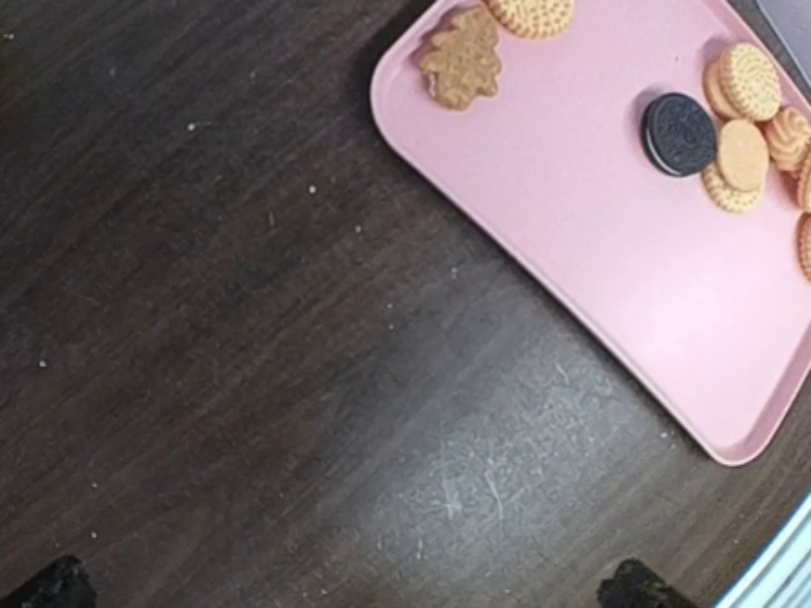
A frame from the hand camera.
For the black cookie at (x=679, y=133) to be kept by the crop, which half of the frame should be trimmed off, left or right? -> left
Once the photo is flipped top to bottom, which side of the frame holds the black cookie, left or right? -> right
